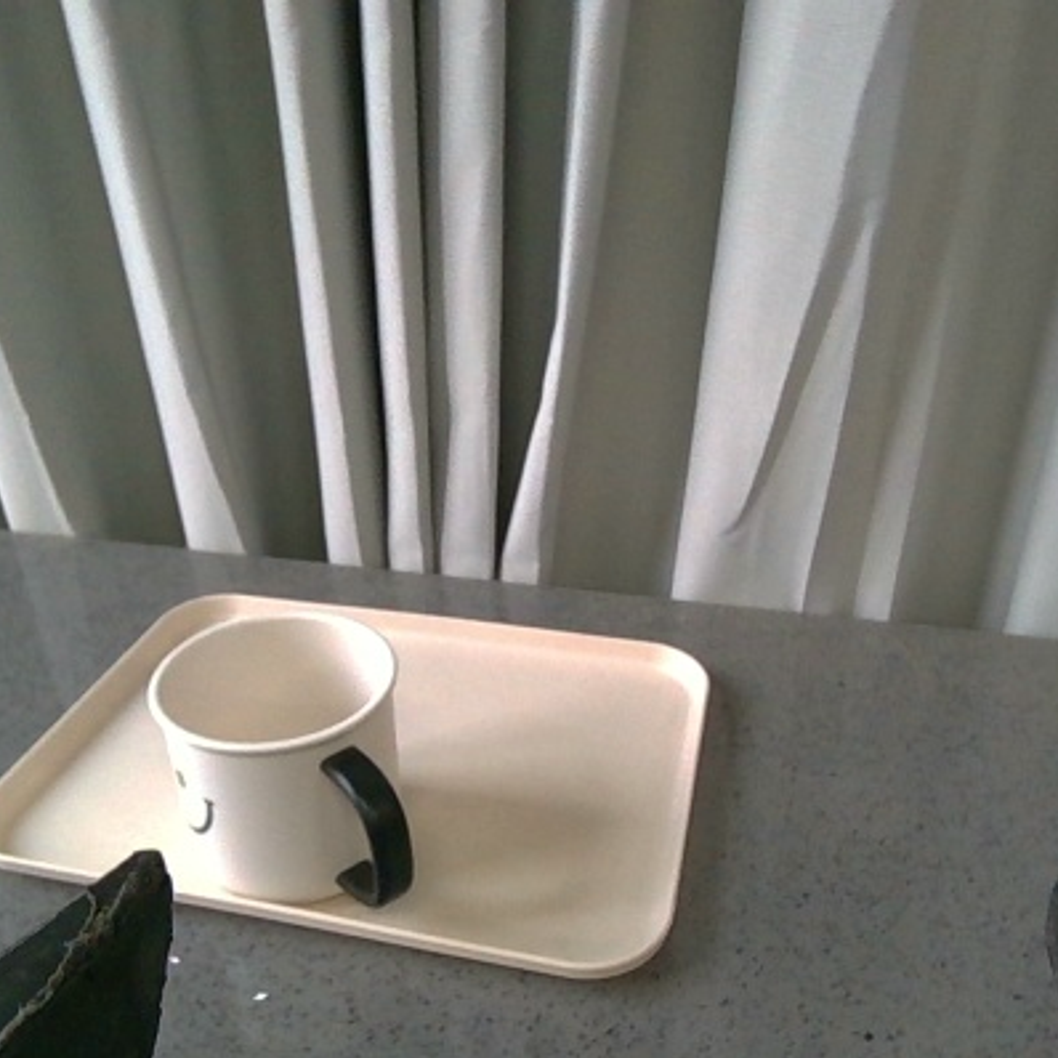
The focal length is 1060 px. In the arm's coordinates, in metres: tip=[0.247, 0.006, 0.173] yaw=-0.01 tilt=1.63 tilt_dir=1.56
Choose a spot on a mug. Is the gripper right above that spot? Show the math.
Mug: pixel (275, 753)
Where the gripper would land: below the picture
Gap right in the picture ≈ -0.099 m
Gap up in the picture ≈ 0.240 m
Picture right, in the arm's axes = (cos(yaw), sin(yaw)) = (cos(-0.01), sin(-0.01)) = (1.000, -0.010)
Picture up, in the arm's axes = (-sin(yaw), cos(yaw)) = (0.010, 1.000)
Move = gap right * picture right + gap up * picture up = -0.099 * (1.000, -0.010) + 0.240 * (0.010, 1.000) = (-0.097, 0.241) m
Target = tip + move = (0.247, 0.006) + (-0.097, 0.241) = (0.150, 0.247) m
Distance to move = sqrt((-0.097)^2 + 0.241^2) = 0.260 m
Lined up (within 0.02 m)? 0.260 >= 0.02, so no
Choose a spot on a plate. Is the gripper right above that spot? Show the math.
Plate: pixel (548, 798)
Where the gripper would land: below the picture
Gap right in the picture ≈ -0.001 m
Gap up in the picture ≈ 0.341 m
Picture right, in the arm's axes = (cos(yaw), sin(yaw)) = (cos(-0.01), sin(-0.01)) = (1.000, -0.010)
Picture up, in the arm's axes = (-sin(yaw), cos(yaw)) = (0.010, 1.000)
Move = gap right * picture right + gap up * picture up = -0.001 * (1.000, -0.010) + 0.341 * (0.010, 1.000) = (0.002, 0.341) m
Target = tip + move = (0.247, 0.006) + (0.002, 0.341) = (0.249, 0.347) m
Distance to move = sqrt(0.002^2 + 0.341^2) = 0.341 m
Lined up (within 0.02 m)? 0.341 >= 0.02, so no
